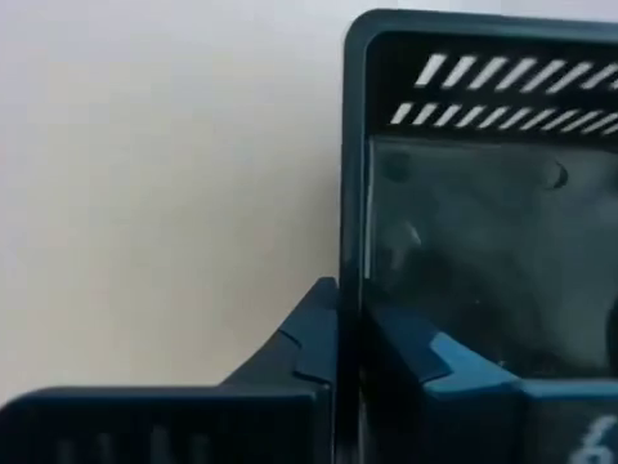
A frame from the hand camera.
Point (52, 433) and point (180, 174): which of them is farther from the lens? -> point (180, 174)
Now determine: point (402, 273) or point (58, 70), which is farther from the camera? -> point (58, 70)
So how far away from us is point (259, 190) in this picture in metres? -> 0.197 m
So how far away from us is point (160, 71) in this picture in metres? -> 0.190 m
Range to point (168, 244) in metres? -> 0.195 m
